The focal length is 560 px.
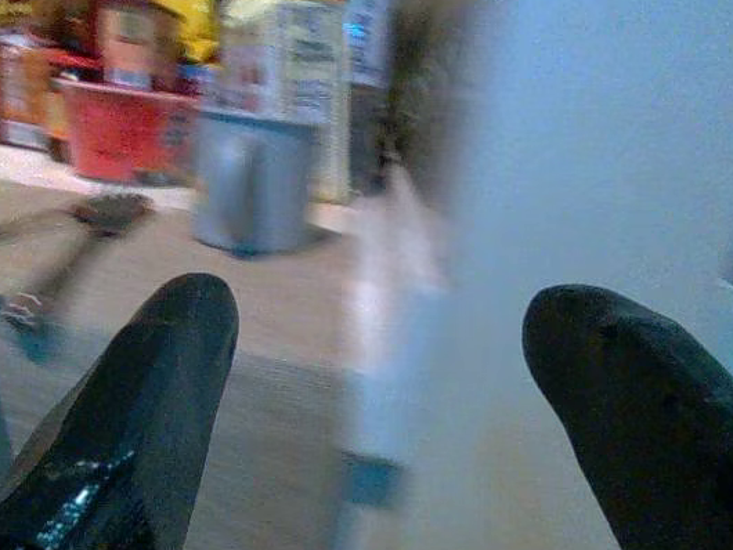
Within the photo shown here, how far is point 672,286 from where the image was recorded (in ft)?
0.610

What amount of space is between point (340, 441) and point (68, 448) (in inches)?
6.32

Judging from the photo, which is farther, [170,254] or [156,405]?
[170,254]

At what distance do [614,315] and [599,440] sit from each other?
0.018 metres

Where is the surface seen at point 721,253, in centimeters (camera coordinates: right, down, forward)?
(11.3, -0.7, 18.2)

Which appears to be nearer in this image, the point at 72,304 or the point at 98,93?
the point at 72,304

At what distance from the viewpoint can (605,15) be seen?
165mm

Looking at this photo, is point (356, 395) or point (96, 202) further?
point (96, 202)

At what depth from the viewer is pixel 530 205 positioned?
181 mm

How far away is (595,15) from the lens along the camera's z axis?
0.541 feet

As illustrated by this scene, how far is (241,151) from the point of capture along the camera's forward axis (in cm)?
30.3

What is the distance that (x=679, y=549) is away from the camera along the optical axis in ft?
0.225

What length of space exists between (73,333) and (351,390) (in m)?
0.105

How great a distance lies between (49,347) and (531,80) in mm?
192

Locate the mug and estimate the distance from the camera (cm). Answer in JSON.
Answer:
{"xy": [251, 178], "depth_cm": 30.8}

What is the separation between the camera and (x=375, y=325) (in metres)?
0.241

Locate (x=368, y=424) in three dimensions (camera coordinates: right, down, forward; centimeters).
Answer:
(0.1, 5.5, 20.7)

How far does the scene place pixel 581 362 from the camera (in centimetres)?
8.8
